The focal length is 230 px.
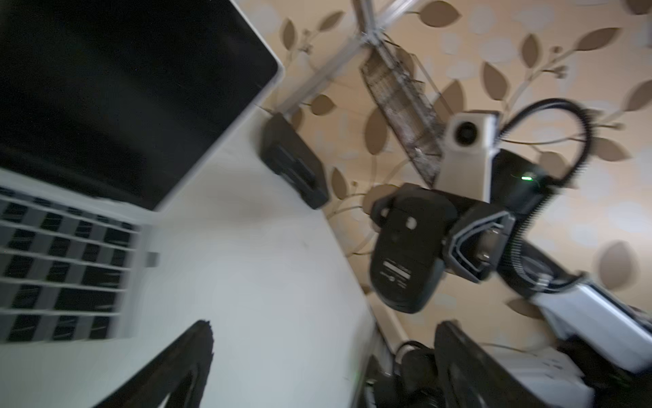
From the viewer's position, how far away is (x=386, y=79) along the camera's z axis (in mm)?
680

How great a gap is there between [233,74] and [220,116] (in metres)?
0.04

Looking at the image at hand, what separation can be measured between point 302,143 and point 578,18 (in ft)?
2.37

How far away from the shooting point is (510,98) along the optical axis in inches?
22.88

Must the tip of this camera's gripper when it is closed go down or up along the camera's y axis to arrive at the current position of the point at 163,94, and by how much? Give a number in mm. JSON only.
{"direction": "up", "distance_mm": 133}

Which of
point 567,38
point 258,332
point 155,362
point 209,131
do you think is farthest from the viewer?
point 567,38

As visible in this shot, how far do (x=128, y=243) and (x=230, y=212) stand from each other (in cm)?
15.3

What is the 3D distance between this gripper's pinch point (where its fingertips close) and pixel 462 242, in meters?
0.16

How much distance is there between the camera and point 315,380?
1.091 ft

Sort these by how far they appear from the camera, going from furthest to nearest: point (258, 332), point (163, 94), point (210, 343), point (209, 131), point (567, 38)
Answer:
point (567, 38)
point (258, 332)
point (209, 131)
point (163, 94)
point (210, 343)

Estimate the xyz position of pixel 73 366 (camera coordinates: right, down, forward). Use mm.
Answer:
(-177, 108, 160)

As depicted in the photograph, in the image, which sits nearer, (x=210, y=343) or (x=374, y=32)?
(x=210, y=343)

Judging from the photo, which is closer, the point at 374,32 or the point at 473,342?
the point at 473,342

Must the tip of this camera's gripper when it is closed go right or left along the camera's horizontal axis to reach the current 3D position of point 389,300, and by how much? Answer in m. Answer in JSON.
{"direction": "right", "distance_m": 0.053}

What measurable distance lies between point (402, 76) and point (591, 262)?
633 millimetres

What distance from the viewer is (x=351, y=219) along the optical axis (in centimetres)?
75.0

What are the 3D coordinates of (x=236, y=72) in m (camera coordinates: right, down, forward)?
(-0.077, -0.105, 0.197)

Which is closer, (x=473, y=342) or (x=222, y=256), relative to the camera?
(x=473, y=342)

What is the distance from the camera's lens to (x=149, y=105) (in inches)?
7.30

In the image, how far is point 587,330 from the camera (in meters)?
0.29

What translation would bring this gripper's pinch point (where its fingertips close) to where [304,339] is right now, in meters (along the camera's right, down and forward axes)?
(-0.033, 0.151, 0.263)

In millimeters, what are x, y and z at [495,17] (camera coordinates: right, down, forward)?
(442, -449, 588)

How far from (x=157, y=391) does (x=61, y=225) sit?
8.38 inches

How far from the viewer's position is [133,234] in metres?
0.23

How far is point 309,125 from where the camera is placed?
0.81 meters

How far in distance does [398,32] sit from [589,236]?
690mm

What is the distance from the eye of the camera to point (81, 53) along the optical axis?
0.15 m
